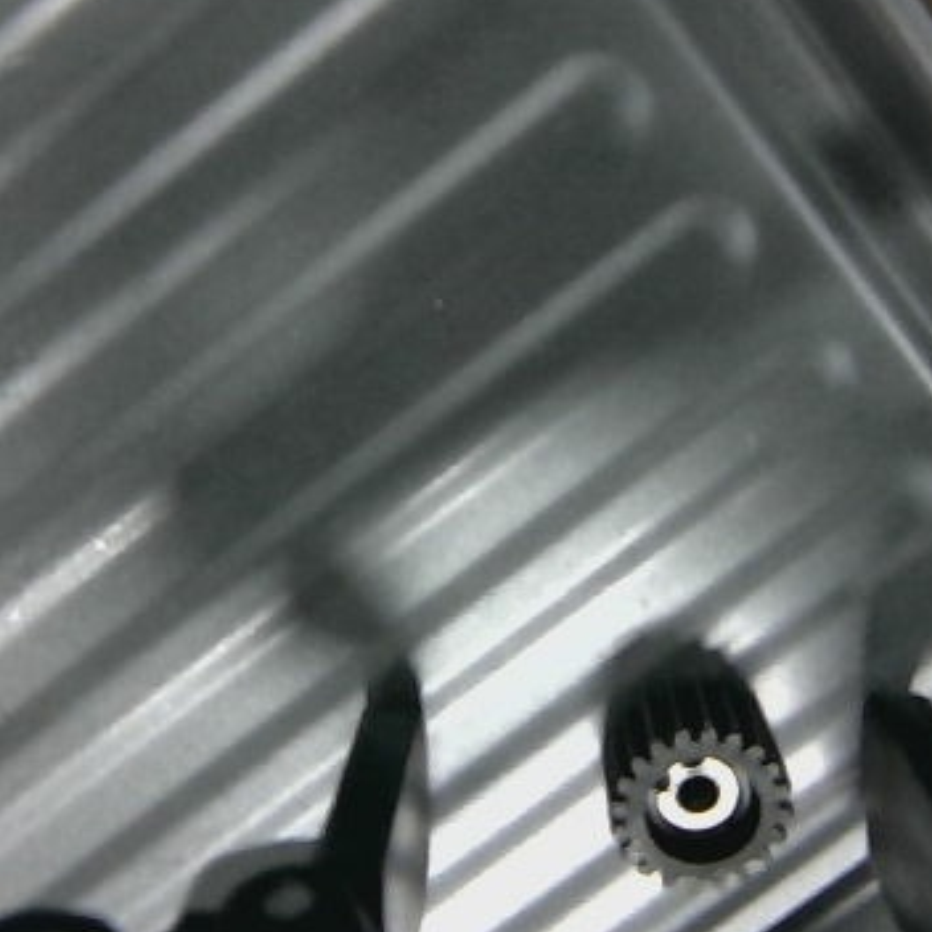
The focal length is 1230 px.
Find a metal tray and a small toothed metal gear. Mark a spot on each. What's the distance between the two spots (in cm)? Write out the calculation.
Metal tray: at (345, 173), depth ≈ 13.8 cm
Small toothed metal gear: at (697, 782), depth ≈ 14.7 cm
Offset in the image plane ≈ 8.2 cm
Depth offset = 14.7 - 13.8 = 0.9 cm
Distance = √(offset in the image plane² + depth offset²) = √(8.2² + 0.9²) = 8.2 cm
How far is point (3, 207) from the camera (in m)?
0.137
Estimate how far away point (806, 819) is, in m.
0.158
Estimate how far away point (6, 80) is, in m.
0.134
